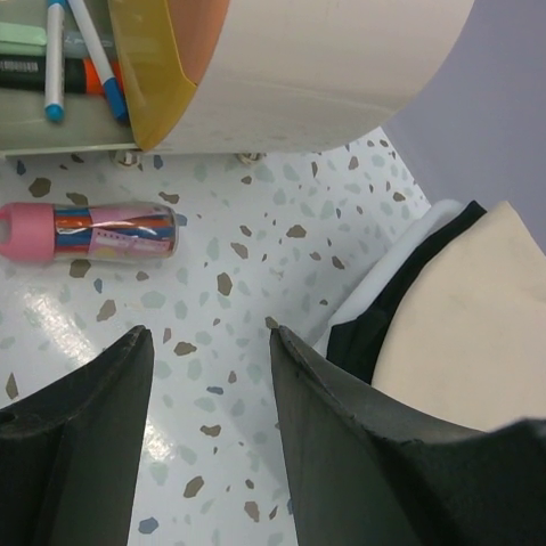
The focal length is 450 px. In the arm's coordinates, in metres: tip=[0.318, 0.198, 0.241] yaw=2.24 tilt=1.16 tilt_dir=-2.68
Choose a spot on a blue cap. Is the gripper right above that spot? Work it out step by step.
Blue cap: pixel (54, 111)
Spot straight below the gripper: (86, 364)
Error right in the image ≈ -0.046 m
Error up in the image ≈ 0.175 m
Image right, in the arm's axes = (cos(yaw), sin(yaw)) = (cos(2.24), sin(2.24)) = (-0.620, 0.784)
Image up, in the arm's axes = (-sin(yaw), cos(yaw)) = (-0.784, -0.620)
Move = error right × image right + error up × image up = -0.046 × (-0.620, 0.784) + 0.175 × (-0.784, -0.620) = (-0.109, -0.145) m
Goal = tip + move = (0.318, 0.198) + (-0.109, -0.145) = (0.209, 0.053) m
Distance to move = √((-0.109)² + (-0.145)²) = 0.181 m
Lined up (within 0.02 m)? 0.181 ≥ 0.02, so no
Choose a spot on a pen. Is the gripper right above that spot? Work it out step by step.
Pen: pixel (54, 48)
Spot straight below the gripper: (86, 364)
Error right in the image ≈ -0.051 m
Error up in the image ≈ 0.229 m
Image right, in the arm's axes = (cos(yaw), sin(yaw)) = (cos(2.24), sin(2.24)) = (-0.620, 0.784)
Image up, in the arm's axes = (-sin(yaw), cos(yaw)) = (-0.784, -0.620)
Move = error right × image right + error up × image up = -0.051 × (-0.620, 0.784) + 0.229 × (-0.784, -0.620) = (-0.148, -0.182) m
Goal = tip + move = (0.318, 0.198) + (-0.148, -0.182) = (0.170, 0.016) m
Distance to move = √((-0.148)² + (-0.182)²) = 0.235 m
Lined up (within 0.02 m)? 0.235 ≥ 0.02, so no
